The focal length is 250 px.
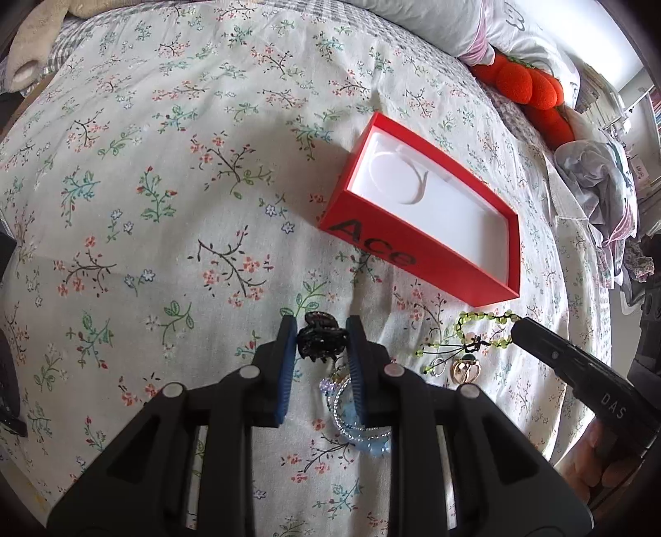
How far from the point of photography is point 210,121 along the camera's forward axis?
0.189 metres

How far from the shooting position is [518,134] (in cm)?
41.9

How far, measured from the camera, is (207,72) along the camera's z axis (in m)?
0.217

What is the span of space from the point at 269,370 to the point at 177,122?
0.719 ft

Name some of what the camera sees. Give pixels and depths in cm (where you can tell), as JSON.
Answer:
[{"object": "open red box", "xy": [413, 252], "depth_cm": 17.5}, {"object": "green beaded bracelet", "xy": [481, 331]}, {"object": "floral bedspread", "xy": [165, 186], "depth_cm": 16.2}]

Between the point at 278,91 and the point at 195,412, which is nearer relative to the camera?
the point at 195,412

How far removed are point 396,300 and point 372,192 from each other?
84 mm

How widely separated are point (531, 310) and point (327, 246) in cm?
30.0

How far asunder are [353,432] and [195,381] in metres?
0.114

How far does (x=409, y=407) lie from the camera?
6.0 centimetres

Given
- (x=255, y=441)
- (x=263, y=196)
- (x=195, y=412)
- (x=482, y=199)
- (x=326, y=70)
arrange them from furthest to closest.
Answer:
(x=326, y=70), (x=482, y=199), (x=263, y=196), (x=255, y=441), (x=195, y=412)

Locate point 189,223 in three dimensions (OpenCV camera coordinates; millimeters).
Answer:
(-90, -25, 158)

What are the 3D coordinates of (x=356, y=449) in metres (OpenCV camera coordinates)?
(0.028, 0.143, 0.152)

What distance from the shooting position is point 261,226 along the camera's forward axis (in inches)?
6.95

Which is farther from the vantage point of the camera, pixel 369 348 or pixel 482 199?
pixel 482 199

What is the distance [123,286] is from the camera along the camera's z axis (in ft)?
0.430

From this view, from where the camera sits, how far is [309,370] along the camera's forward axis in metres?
0.162

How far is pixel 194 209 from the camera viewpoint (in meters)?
0.163
